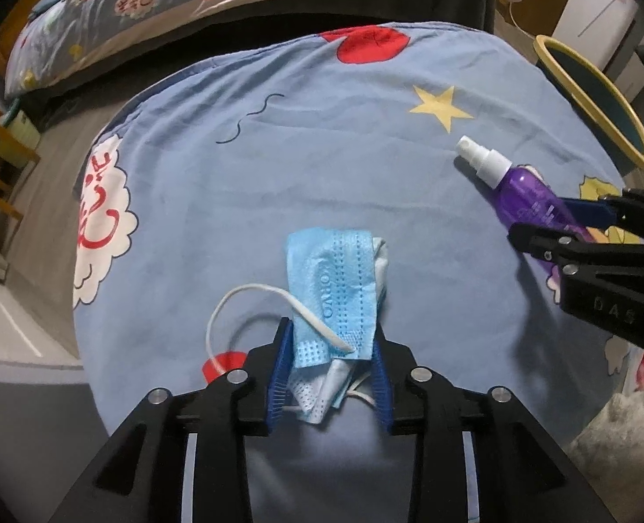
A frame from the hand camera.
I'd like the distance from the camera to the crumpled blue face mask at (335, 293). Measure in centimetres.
About 11.1 centimetres
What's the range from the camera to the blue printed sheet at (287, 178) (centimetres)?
About 15.7 centimetres
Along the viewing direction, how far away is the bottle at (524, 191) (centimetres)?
About 12.4 centimetres
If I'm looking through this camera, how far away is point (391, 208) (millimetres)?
About 149 millimetres
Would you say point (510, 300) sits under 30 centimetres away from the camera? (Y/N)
Y
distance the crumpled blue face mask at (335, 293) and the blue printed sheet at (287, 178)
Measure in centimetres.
About 8.2 centimetres
